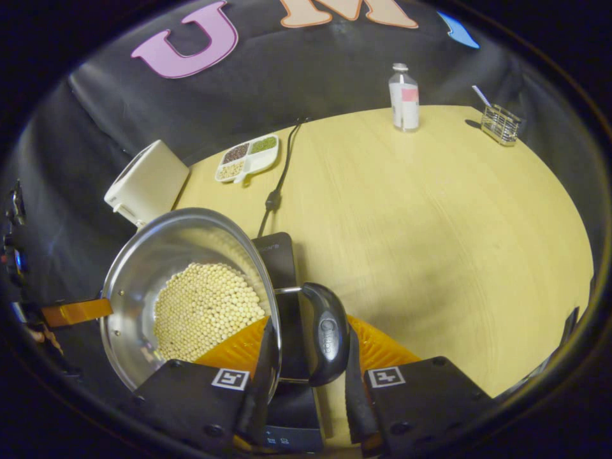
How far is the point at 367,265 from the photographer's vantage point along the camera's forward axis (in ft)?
0.800

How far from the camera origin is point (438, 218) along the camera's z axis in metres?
0.248

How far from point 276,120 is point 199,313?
0.565 meters

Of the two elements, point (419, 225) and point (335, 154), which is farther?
point (335, 154)

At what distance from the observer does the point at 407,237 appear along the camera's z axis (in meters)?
0.248

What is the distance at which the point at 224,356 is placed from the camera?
0.268 ft

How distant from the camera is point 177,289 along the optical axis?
223mm

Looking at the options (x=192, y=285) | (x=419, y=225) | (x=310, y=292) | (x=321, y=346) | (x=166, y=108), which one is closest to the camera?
(x=321, y=346)

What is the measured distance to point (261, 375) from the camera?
0.070 meters

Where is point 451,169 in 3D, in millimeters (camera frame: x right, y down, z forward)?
(261, -123, 286)

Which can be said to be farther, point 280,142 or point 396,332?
point 280,142

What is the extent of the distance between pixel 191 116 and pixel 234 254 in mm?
533

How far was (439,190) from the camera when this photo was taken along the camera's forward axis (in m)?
0.273

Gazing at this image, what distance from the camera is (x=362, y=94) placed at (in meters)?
0.435

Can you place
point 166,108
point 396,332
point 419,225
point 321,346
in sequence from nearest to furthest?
point 321,346
point 396,332
point 419,225
point 166,108

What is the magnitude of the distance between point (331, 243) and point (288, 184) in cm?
16.5

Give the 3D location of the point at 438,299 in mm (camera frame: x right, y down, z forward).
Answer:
(155, 92, 190)

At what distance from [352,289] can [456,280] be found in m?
0.134

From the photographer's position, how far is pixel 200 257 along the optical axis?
234 mm

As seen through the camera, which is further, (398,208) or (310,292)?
(398,208)

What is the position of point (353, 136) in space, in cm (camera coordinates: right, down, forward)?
(10.8, -23.8, 41.3)

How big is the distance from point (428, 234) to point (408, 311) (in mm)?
118

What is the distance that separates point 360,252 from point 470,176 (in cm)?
26.5
